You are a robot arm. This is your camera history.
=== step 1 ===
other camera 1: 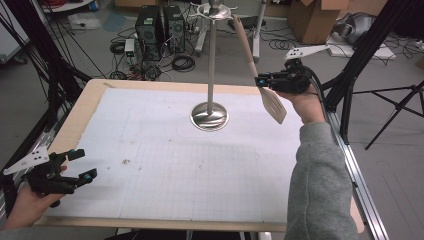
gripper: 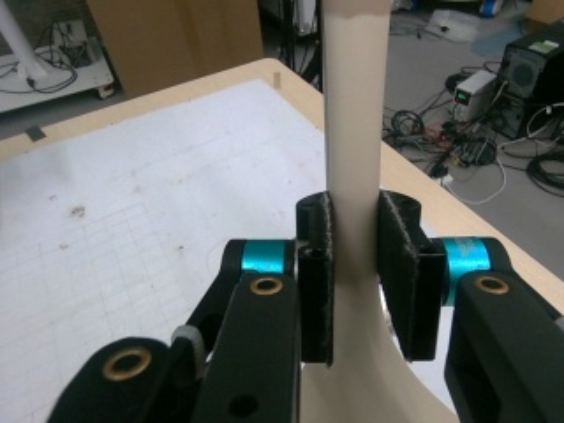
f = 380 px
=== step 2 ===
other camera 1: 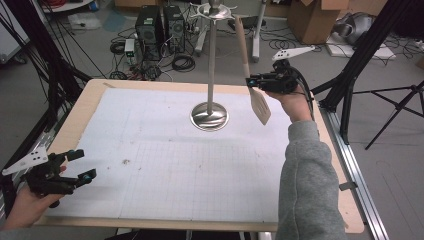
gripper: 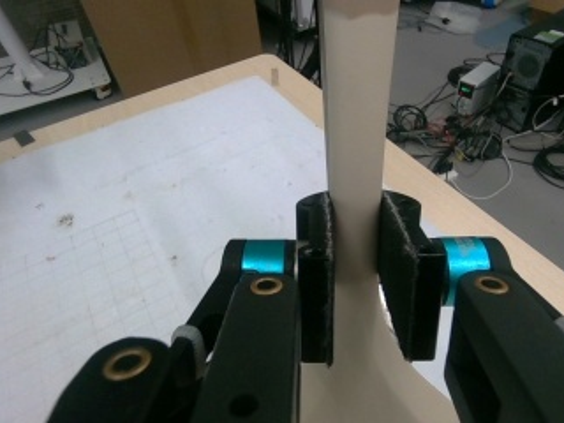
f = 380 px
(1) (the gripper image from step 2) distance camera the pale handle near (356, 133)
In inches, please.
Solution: 3.5 inches.
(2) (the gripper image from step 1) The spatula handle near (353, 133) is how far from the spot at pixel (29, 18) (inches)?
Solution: 107.1 inches.
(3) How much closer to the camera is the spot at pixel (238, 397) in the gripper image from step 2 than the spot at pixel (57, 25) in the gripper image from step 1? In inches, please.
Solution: 83.3 inches.
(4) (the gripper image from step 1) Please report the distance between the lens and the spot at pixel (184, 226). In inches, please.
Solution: 18.1 inches.
